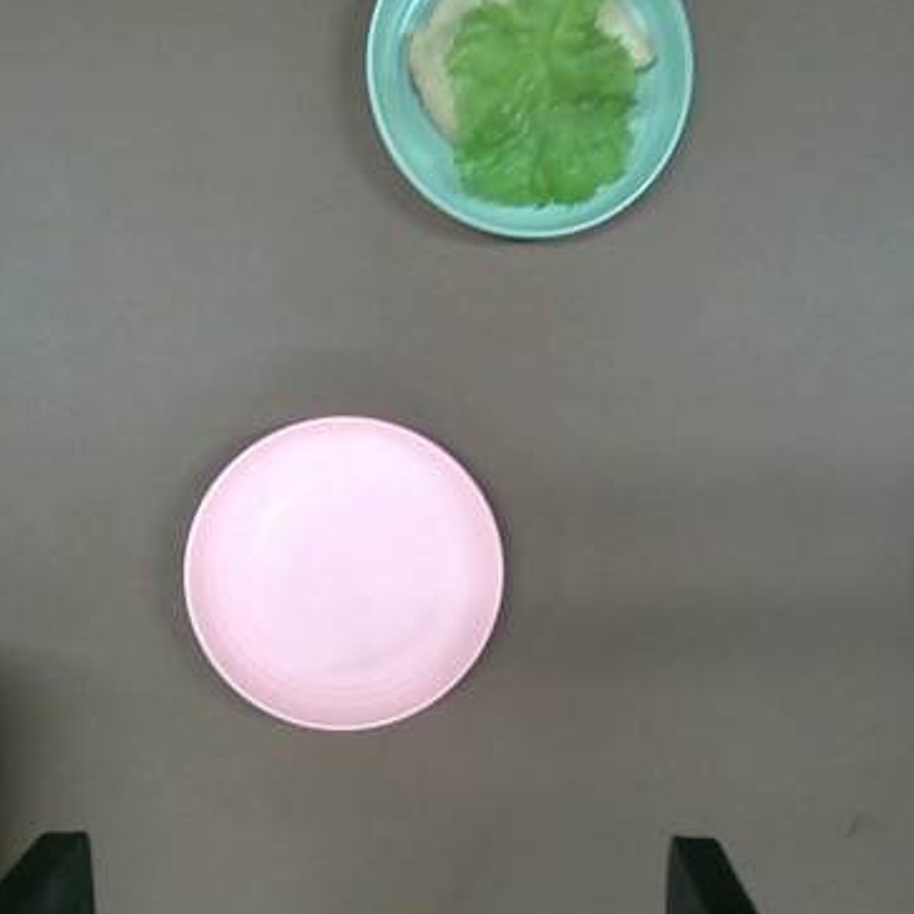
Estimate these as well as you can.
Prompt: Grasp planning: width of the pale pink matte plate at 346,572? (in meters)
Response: It's about 0.203 m across.

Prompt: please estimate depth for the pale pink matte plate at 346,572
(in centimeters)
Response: Around 63.6 cm.

